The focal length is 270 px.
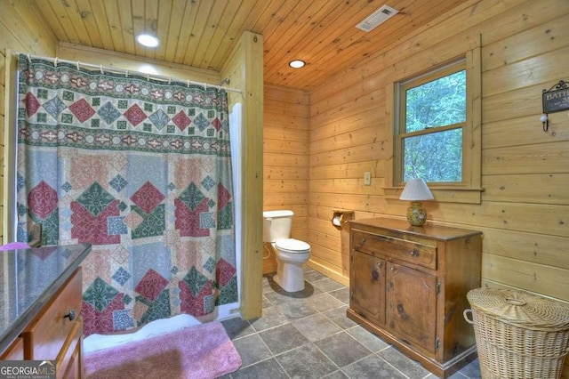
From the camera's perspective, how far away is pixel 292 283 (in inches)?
107

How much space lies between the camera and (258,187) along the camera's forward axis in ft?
7.20

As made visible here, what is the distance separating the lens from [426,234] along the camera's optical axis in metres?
1.65

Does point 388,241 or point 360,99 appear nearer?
point 388,241

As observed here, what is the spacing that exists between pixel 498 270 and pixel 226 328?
6.32ft

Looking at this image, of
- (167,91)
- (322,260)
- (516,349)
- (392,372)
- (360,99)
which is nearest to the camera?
(516,349)

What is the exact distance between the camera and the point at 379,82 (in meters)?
2.48

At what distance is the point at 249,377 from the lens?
1.55 m

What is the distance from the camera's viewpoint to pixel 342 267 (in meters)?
2.94

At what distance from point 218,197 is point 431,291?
1.60m

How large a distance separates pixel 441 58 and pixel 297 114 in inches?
68.1

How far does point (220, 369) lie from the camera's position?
5.28 feet

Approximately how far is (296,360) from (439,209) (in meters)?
1.46

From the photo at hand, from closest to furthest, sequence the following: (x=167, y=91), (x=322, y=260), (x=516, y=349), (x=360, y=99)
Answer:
(x=516, y=349) < (x=167, y=91) < (x=360, y=99) < (x=322, y=260)

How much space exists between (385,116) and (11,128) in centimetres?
267

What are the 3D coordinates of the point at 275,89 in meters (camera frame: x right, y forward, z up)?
(-0.11, 3.25, 1.22)

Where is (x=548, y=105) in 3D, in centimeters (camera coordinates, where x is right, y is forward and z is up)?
(145, 147, 46)

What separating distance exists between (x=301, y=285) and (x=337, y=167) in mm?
1324

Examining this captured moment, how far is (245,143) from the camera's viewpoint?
2160 mm

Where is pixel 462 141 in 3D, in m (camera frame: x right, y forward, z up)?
(1.27, 1.89, 0.34)

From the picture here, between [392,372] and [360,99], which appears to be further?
[360,99]

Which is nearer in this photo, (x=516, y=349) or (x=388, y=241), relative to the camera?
(x=516, y=349)

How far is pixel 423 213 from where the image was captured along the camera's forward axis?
1.93 meters
